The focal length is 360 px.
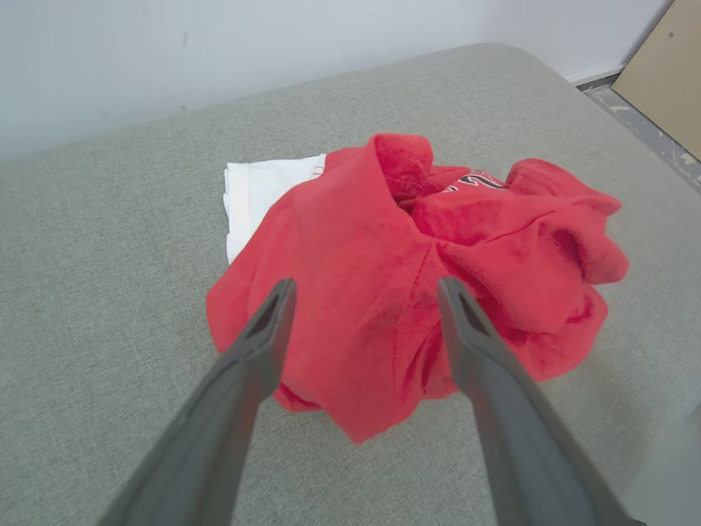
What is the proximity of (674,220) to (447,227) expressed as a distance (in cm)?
39.7

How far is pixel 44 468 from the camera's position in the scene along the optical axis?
0.642 ft

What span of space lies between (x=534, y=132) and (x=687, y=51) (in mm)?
1032

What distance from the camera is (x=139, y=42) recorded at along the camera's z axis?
0.433m

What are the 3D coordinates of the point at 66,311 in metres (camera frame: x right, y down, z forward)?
(-0.194, 0.033, 0.242)

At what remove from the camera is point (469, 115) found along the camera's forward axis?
0.412m

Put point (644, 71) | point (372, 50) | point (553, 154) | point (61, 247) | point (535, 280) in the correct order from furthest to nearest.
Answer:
point (644, 71), point (372, 50), point (553, 154), point (61, 247), point (535, 280)

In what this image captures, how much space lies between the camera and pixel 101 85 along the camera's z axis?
445 millimetres

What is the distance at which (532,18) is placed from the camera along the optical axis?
0.736m

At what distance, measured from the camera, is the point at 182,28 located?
446 millimetres

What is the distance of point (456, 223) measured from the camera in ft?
0.493

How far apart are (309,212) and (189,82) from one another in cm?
44.7

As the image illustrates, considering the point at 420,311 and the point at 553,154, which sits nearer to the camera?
the point at 420,311

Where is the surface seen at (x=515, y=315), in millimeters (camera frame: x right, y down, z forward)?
(64, 21, 135)

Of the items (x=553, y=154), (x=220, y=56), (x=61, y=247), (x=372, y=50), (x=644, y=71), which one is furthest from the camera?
(x=644, y=71)

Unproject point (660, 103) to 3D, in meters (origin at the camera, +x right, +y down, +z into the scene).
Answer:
(0.968, -0.501, 1.054)

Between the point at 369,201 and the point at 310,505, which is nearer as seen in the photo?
the point at 369,201

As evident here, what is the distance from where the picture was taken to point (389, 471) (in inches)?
8.74

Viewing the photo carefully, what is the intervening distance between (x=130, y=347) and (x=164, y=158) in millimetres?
181

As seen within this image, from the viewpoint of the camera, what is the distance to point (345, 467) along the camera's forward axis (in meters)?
0.219

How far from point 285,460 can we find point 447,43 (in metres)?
0.742

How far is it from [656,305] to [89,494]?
468mm
